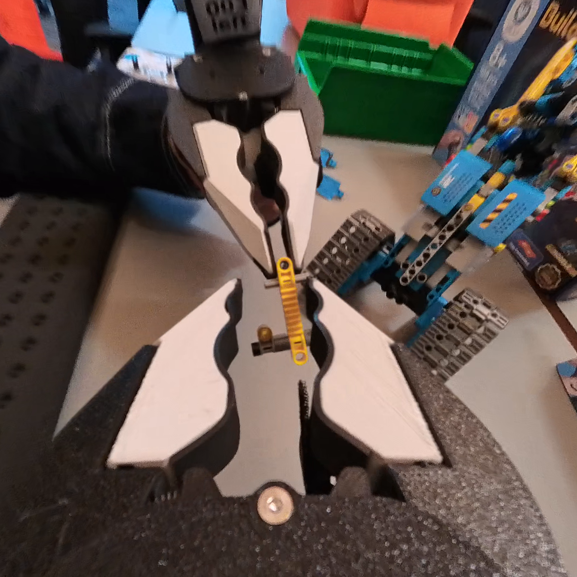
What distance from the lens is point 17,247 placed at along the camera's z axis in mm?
265

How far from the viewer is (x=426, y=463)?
2.37 inches

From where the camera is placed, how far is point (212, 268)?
320 millimetres

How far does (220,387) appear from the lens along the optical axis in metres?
0.08

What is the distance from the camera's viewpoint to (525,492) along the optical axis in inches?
2.18

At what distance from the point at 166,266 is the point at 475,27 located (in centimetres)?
104.1

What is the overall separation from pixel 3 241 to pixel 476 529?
37.0 centimetres

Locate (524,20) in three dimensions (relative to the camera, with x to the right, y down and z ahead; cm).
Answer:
(27.7, -31.3, 39.7)

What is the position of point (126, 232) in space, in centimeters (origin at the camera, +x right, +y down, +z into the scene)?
(-17.8, -5.8, 32.8)

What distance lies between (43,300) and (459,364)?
1.108ft

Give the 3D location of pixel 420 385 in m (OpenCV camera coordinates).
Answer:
(0.034, 0.026, 0.078)

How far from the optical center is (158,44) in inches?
25.99

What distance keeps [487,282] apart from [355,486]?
0.41 m

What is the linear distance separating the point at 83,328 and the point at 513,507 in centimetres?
28.5

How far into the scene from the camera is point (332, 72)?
0.47 meters

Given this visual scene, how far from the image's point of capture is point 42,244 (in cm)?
27.2

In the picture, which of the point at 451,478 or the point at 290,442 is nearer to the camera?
the point at 451,478

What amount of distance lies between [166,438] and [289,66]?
222 mm

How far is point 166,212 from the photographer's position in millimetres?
359

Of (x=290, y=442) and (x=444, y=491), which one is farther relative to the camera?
(x=290, y=442)
